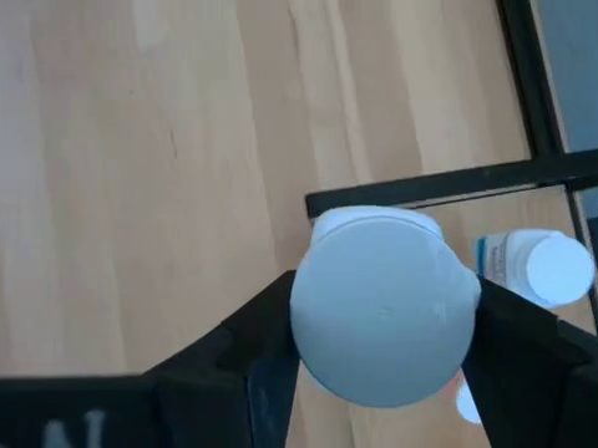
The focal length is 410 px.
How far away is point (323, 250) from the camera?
84 mm

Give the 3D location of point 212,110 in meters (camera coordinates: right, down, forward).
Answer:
(-0.077, -0.103, 0.371)

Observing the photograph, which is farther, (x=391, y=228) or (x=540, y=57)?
(x=540, y=57)

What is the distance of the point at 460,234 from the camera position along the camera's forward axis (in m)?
0.30

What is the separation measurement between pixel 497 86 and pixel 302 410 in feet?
1.11

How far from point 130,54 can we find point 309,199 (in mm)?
296

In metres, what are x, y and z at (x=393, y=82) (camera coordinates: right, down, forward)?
(0.087, -0.130, 0.362)

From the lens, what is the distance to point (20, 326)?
366 millimetres

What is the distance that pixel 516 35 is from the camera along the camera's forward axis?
1.133 ft

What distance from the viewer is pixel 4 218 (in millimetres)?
375

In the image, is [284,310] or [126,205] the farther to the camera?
[126,205]

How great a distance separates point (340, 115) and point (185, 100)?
0.14m

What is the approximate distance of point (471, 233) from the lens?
300 millimetres

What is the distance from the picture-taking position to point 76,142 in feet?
1.24

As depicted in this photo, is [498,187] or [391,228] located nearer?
[391,228]

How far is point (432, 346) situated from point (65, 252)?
369 mm

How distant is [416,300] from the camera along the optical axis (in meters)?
0.08

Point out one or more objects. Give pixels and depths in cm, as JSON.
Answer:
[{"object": "white bottle", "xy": [383, 320], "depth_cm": 8.2}]
